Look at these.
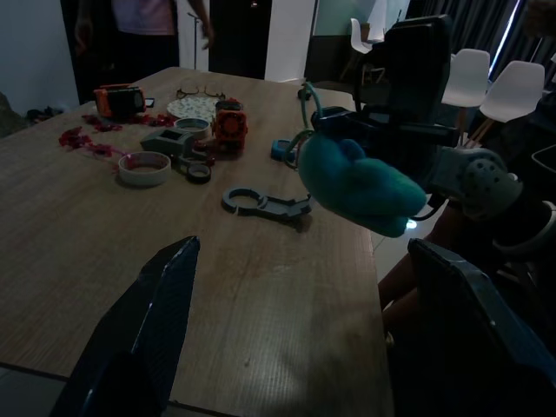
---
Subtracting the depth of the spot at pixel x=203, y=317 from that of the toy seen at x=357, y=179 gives -0.12 m.
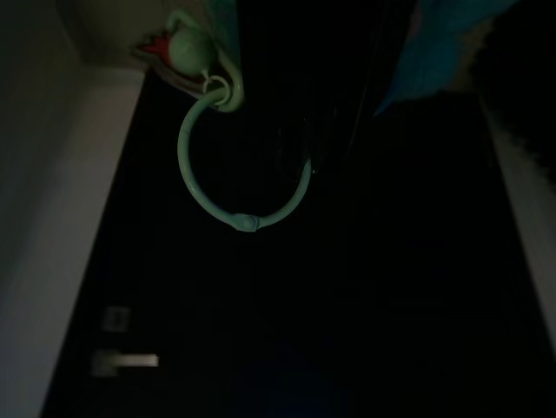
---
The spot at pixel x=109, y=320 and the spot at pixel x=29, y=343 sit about 0.18 m from each other.
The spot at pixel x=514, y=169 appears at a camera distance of 1.01 m.
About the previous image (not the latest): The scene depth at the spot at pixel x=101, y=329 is 0.07 m.
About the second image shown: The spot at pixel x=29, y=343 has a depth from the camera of 0.80 m.
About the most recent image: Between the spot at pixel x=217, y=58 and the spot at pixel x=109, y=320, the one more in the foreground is the spot at pixel x=217, y=58.
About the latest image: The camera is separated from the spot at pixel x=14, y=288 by 0.83 m.
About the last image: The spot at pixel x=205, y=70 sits 0.10 m from the camera.
